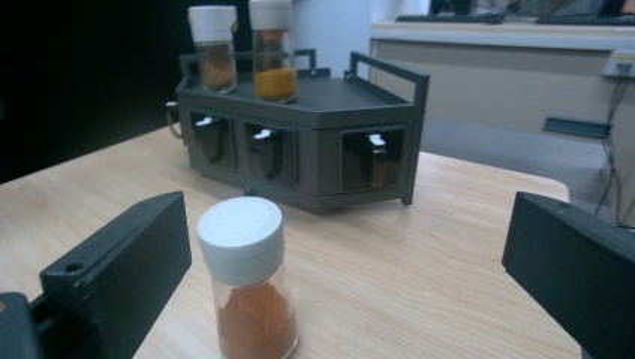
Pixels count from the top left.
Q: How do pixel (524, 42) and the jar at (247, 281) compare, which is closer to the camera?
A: jar at (247, 281)
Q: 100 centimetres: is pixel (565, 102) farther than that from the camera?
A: yes
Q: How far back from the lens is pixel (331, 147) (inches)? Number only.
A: 17.1
